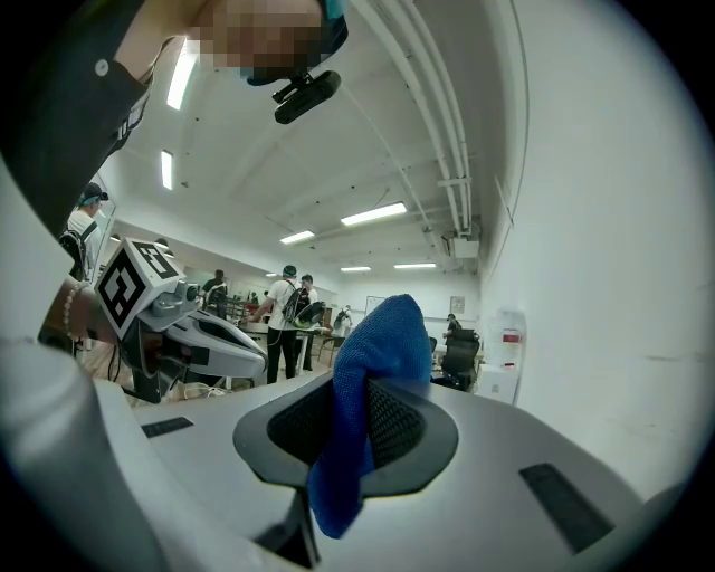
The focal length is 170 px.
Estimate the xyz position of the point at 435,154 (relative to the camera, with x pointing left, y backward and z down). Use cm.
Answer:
(-118.1, -202.6, -194.5)

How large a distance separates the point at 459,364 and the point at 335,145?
3.724 metres

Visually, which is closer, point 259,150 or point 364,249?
point 259,150

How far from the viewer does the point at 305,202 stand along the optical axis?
144.87 inches

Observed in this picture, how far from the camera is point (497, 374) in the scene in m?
0.923

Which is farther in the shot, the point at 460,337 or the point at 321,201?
the point at 321,201

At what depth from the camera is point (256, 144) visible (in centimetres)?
222.1

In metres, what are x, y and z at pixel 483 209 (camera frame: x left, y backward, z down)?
(-2.278, -2.466, -1.347)

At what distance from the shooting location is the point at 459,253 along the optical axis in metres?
3.440

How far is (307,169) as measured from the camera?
2.773 m

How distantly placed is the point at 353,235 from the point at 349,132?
2.758 meters

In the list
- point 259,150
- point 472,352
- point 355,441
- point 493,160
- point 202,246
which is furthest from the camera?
point 202,246

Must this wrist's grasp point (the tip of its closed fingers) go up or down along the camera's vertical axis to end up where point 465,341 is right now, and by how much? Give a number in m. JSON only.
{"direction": "down", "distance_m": 0.732}

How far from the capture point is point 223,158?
93.57 inches

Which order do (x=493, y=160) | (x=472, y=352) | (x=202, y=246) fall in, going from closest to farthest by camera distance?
(x=493, y=160), (x=472, y=352), (x=202, y=246)

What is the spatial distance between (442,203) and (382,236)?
1.833m

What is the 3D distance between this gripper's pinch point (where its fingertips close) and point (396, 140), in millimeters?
2877

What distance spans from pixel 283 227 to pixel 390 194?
343.1 cm

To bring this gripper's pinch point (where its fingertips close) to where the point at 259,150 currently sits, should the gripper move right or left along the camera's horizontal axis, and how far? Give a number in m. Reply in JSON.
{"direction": "left", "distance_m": 1.747}

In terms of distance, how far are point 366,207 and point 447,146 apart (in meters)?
2.077

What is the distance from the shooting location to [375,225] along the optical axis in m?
3.994

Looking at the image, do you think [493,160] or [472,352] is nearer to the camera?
[493,160]

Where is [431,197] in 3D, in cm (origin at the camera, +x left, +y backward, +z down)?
(-144.3, -286.1, -166.9)

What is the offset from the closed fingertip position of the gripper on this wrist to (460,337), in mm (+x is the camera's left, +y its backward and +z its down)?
(-1488, -2005, 706)

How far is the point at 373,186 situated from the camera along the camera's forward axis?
2.951m

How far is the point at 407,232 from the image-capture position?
159.70 inches

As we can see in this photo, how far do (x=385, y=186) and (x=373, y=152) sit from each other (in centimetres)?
71.5
